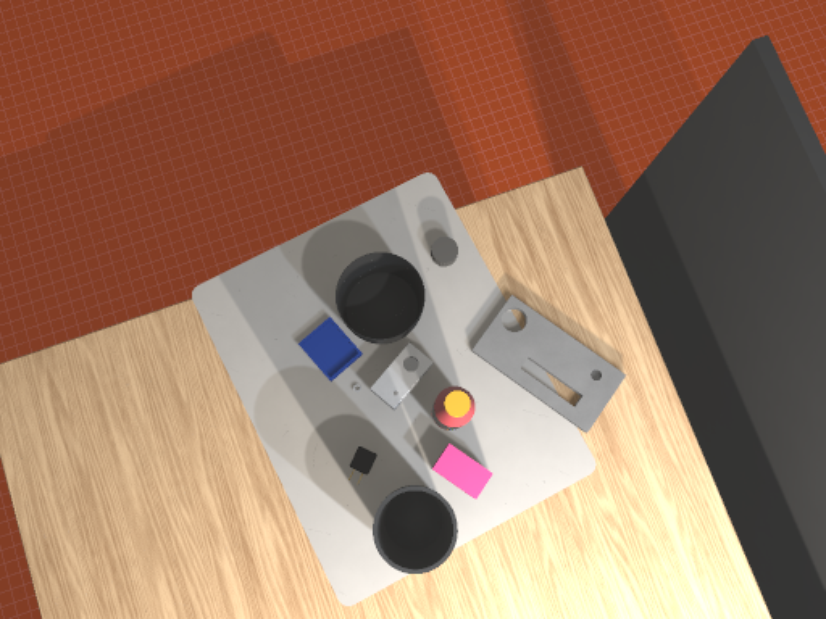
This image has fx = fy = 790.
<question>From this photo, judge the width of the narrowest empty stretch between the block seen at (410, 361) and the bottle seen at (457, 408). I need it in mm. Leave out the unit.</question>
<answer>34</answer>
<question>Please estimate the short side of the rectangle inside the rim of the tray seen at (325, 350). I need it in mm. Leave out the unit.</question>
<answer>50</answer>
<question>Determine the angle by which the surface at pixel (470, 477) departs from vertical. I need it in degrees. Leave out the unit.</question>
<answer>90</answer>
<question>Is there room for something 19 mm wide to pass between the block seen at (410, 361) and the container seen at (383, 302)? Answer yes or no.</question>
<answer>no</answer>
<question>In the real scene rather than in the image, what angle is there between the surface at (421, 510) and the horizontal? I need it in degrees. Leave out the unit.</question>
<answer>0</answer>
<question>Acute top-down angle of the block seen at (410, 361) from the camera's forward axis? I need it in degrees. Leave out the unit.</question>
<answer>37</answer>
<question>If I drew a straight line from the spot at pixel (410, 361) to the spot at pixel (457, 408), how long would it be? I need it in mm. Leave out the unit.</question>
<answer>160</answer>
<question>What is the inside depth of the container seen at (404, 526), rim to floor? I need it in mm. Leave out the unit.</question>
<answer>146</answer>
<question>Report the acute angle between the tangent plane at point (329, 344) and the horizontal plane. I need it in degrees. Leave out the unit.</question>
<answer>0</answer>
